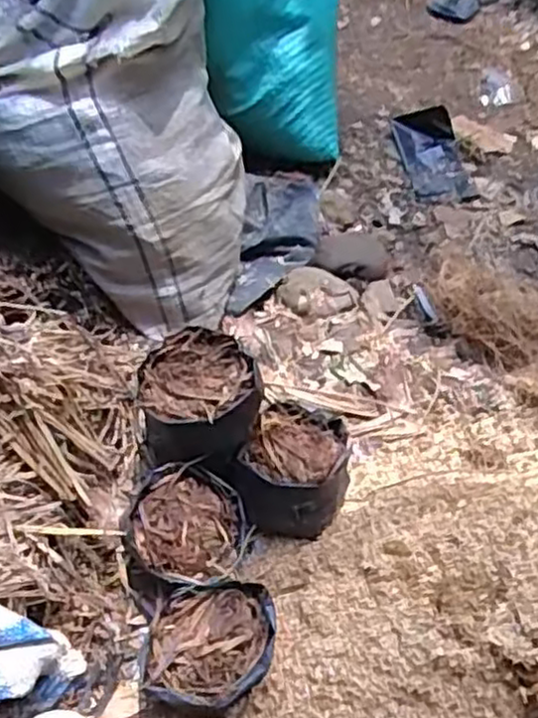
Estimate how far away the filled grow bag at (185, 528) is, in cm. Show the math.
Opposite edges: (155, 471), (155, 609)
True span: about 13.5 cm
Apparent span = 609 - 471 = 138 px
Focal length: about 720 px
Distance = focal length * true span / apparent span = 720 * 13.5 / 138 = 70.4 cm
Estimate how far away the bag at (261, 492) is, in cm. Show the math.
Opposite edges: (247, 520), (348, 434)
True span: about 13.3 cm
Apparent span = sqrt((348 - 247)^2 + (520 - 434)^2) = 133 px
Distance = focal length * true span / apparent span = 720 * 13.3 / 133 = 72.0 cm
